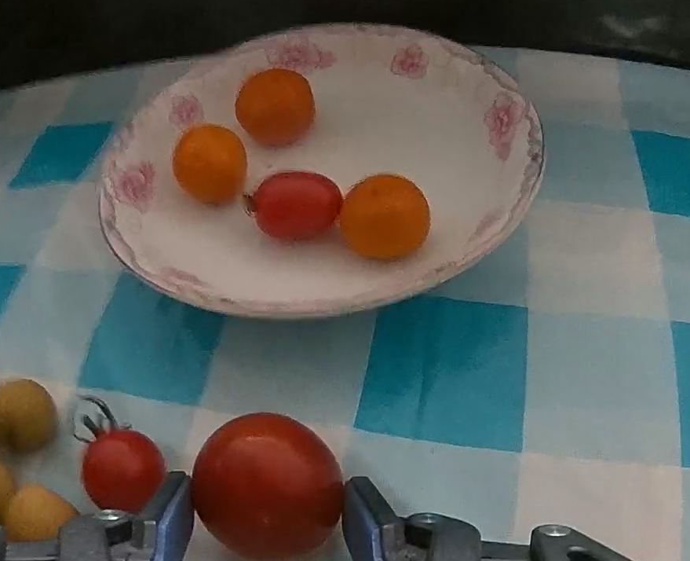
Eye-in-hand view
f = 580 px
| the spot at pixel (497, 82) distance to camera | 24 cm |
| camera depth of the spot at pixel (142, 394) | 20 cm |
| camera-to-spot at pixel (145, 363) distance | 21 cm |
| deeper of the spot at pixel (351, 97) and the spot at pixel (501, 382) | The spot at pixel (351, 97) |
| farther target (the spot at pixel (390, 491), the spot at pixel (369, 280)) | The spot at pixel (369, 280) |
